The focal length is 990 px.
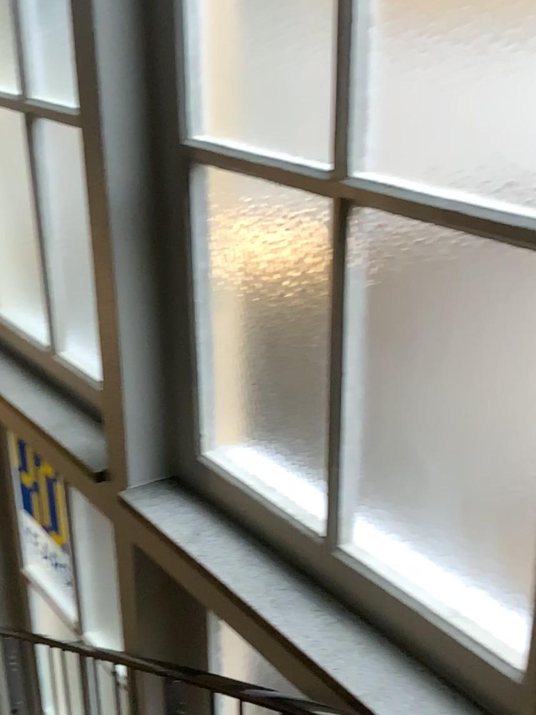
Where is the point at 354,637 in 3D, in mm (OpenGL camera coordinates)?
(200, -641, -2239)

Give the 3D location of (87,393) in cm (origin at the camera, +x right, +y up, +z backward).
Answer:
(-65, -13, -358)

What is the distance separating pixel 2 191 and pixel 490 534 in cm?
281

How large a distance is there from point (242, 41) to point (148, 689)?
6.70 ft

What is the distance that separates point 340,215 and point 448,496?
2.08 feet

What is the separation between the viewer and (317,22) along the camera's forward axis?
7.81 feet

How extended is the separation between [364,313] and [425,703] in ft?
2.74

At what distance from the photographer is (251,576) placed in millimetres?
2487

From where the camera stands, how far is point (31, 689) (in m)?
4.00

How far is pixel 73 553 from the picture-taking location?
4.05 metres

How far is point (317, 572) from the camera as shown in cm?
240

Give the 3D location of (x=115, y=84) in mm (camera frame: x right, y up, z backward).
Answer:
(-386, 690, -2589)

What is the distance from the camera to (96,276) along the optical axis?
281 centimetres

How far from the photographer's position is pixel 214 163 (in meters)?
2.49

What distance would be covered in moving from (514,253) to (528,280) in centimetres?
6

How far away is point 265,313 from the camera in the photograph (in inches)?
111

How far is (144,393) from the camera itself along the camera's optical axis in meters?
2.88

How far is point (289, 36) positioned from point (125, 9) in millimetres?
410
